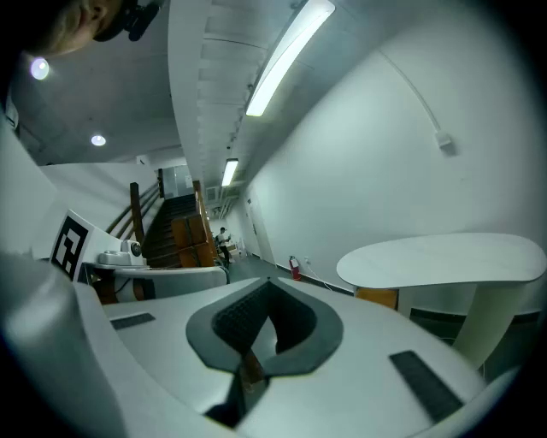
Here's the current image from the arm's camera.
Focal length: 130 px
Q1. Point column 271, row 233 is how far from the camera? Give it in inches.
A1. 113.0 inches

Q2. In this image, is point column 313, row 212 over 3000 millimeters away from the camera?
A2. no

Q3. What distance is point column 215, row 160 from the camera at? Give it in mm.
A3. 2360 millimeters

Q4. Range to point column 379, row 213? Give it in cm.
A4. 85.4 centimeters

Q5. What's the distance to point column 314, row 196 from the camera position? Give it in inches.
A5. 57.8 inches

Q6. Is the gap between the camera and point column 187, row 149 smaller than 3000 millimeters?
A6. yes

